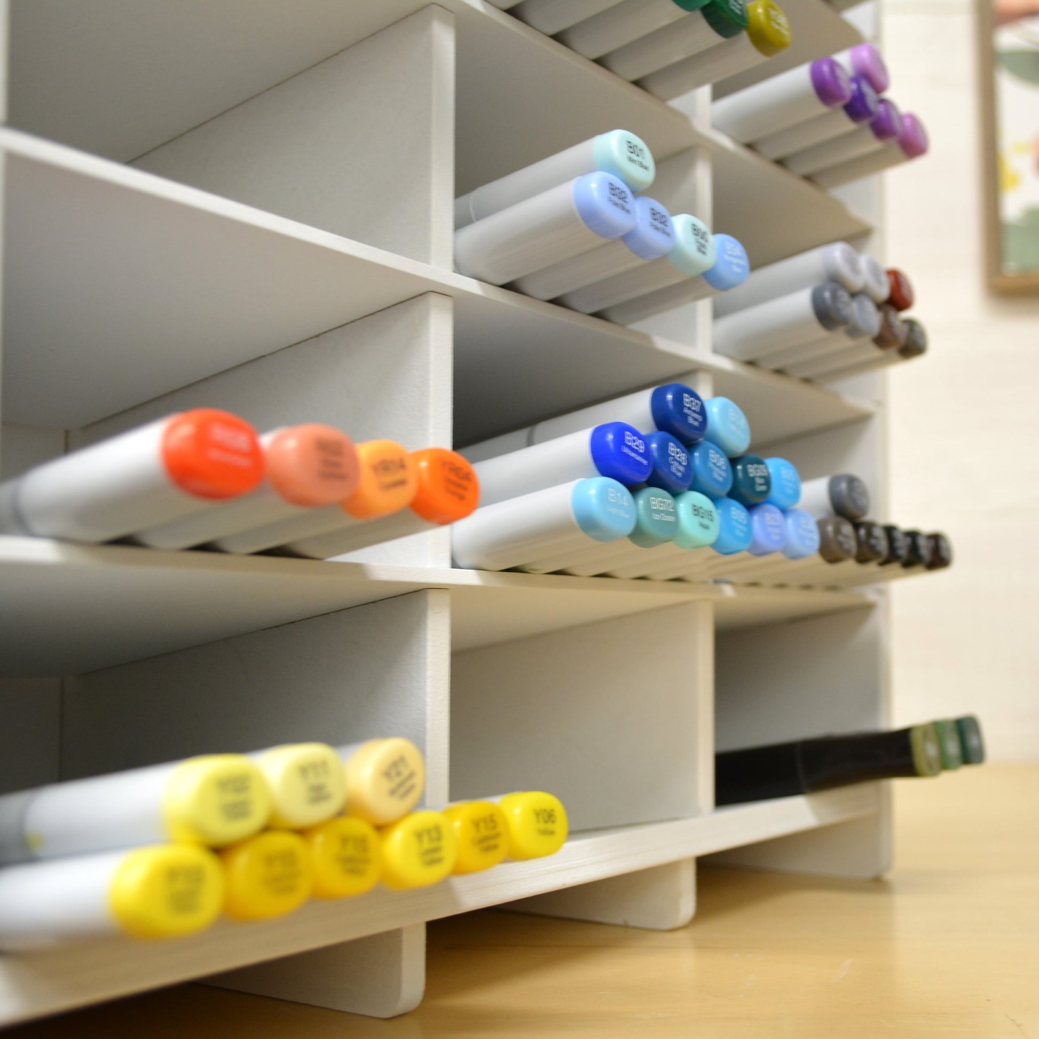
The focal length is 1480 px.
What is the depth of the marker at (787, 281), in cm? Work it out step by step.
Opposite edges: (714, 298), (862, 270)
Real size across the line of sight: about 4.3 cm
Size in pixels = sqrt((862 - 714)^2 + (298 - 270)^2) = 151 px
Depth = focal length * real size / size in pixels = 1480 * 4.3 / 151 = 42.1 cm
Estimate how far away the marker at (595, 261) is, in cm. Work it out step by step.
Opposite edges: (535, 298), (665, 208)
Real size across the line of sight: about 3.5 cm
Size in pixels = sqrt((665 - 535)^2 + (298 - 208)^2) = 158 px
Depth = focal length * real size / size in pixels = 1480 * 3.5 / 158 = 32.8 cm
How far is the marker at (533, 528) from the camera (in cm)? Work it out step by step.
Opposite edges: (452, 551), (633, 498)
Real size across the line of sight: about 3.9 cm
Size in pixels = sqrt((633 - 452)^2 + (551 - 498)^2) = 189 px
Depth = focal length * real size / size in pixels = 1480 * 3.9 / 189 = 30.5 cm
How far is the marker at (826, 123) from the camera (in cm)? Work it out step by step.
Opposite edges: (770, 159), (874, 90)
Real size across the line of sight: about 3.6 cm
Size in pixels = sqrt((874 - 770)^2 + (159 - 90)^2) = 125 px
Depth = focal length * real size / size in pixels = 1480 * 3.6 / 125 = 42.6 cm
